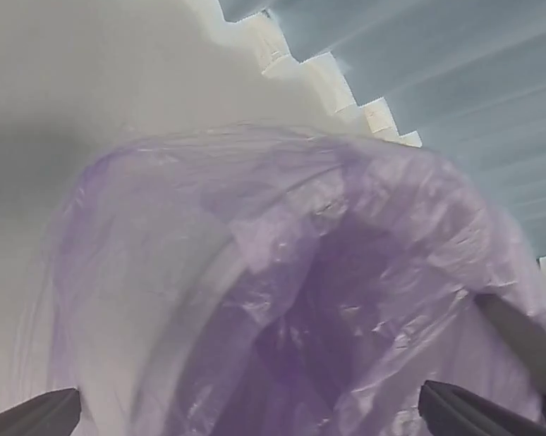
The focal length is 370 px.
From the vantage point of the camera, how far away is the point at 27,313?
0.33 metres

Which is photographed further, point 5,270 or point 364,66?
point 364,66

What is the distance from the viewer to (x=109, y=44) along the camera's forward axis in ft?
1.52

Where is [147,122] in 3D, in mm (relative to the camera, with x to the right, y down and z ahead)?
(-175, -133, 484)

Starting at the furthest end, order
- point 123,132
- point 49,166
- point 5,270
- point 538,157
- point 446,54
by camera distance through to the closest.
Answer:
point 538,157, point 446,54, point 123,132, point 49,166, point 5,270

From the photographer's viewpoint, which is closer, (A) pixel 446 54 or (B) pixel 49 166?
(B) pixel 49 166

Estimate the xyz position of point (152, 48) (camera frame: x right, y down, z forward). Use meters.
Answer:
(-0.183, -0.262, 0.514)

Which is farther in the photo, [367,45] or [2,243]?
[367,45]

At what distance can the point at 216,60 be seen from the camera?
60.5cm

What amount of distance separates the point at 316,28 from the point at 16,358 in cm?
69.6

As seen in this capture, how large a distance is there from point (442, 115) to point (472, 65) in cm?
15.7

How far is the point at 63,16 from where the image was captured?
16.34 inches

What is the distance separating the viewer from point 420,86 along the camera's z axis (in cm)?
87.2

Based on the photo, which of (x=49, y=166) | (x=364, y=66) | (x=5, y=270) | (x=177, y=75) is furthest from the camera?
(x=364, y=66)

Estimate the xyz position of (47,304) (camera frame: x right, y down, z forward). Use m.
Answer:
(-0.241, 0.095, 0.346)

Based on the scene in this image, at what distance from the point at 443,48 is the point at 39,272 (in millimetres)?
786

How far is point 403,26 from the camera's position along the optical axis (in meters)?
0.69

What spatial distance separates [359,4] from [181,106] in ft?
1.17

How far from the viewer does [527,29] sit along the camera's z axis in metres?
0.56

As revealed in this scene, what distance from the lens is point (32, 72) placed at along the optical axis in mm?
376

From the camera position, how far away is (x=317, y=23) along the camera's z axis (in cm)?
63.7

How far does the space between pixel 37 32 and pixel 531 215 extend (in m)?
1.87

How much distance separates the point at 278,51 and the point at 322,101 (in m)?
0.15
